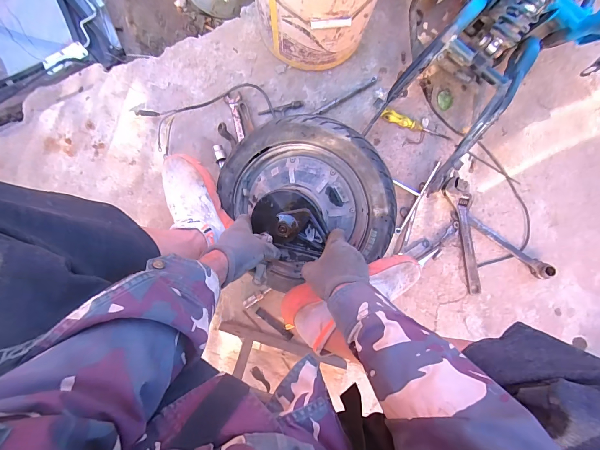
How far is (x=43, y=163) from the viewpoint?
73.4 cm

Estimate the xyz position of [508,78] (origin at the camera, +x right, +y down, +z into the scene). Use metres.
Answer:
(0.450, -0.315, 0.688)

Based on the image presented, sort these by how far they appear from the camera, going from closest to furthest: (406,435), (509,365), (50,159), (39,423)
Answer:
(39,423), (406,435), (509,365), (50,159)

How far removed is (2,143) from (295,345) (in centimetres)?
82.3

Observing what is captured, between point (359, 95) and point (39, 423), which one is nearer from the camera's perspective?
point (39, 423)

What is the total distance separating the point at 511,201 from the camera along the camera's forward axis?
822 mm

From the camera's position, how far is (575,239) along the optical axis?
82.9cm

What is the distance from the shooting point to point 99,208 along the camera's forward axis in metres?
0.45

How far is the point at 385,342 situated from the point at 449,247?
512 mm

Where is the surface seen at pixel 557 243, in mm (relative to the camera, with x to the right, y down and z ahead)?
(666, 47, 828)

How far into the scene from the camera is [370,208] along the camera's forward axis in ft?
1.92

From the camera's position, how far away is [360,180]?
575mm

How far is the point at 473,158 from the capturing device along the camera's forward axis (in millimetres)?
822

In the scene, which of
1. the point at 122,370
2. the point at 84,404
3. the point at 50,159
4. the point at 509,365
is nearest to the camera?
the point at 84,404

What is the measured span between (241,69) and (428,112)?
482 millimetres

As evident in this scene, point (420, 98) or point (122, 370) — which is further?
point (420, 98)

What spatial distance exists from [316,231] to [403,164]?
15.45 inches

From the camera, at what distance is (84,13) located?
868 millimetres

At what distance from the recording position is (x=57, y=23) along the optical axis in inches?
39.70

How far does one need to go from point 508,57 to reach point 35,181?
3.719 feet

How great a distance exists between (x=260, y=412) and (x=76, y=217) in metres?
0.31

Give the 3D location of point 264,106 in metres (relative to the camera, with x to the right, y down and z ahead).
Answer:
(-0.088, -0.294, 0.790)
